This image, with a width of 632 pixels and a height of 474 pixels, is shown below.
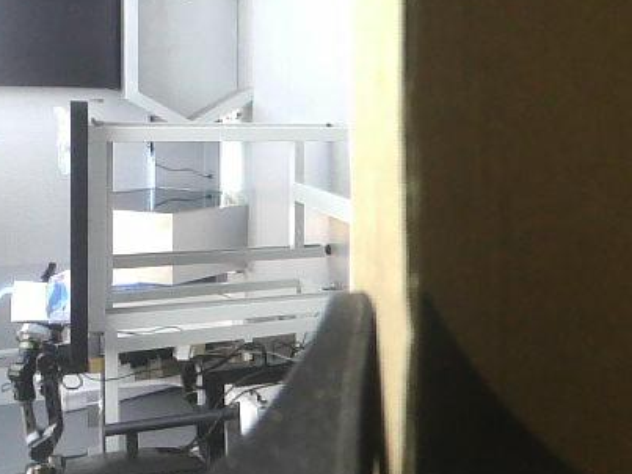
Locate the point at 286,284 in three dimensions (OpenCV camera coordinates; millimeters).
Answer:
(-135, 218, 3668)

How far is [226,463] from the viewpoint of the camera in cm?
7.7

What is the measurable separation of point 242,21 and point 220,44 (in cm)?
22.0

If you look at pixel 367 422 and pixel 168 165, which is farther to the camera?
pixel 168 165

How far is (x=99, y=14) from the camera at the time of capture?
4918mm

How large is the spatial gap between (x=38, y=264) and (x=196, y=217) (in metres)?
0.996

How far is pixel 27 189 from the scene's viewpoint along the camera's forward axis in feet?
15.545

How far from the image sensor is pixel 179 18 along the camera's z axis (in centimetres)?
517.5

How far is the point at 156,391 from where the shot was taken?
3062 mm

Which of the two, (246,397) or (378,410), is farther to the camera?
(246,397)

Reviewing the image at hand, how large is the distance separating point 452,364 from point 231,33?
5393 mm

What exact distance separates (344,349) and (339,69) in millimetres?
3376

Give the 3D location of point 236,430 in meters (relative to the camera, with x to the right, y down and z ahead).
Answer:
(-0.246, 0.603, 2.573)

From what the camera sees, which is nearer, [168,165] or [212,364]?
[212,364]

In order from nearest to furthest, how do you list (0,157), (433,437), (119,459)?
(433,437), (119,459), (0,157)

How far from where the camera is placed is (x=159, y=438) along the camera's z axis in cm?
261.8

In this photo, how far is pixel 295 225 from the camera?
3783 mm

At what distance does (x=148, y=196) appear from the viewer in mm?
5895

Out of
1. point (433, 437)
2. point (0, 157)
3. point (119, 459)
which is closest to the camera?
point (433, 437)

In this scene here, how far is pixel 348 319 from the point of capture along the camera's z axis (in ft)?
0.350

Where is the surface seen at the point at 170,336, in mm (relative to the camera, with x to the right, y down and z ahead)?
(-495, 335, 2778)

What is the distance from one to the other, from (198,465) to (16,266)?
271.5 centimetres

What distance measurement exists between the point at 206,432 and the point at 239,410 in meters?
0.155
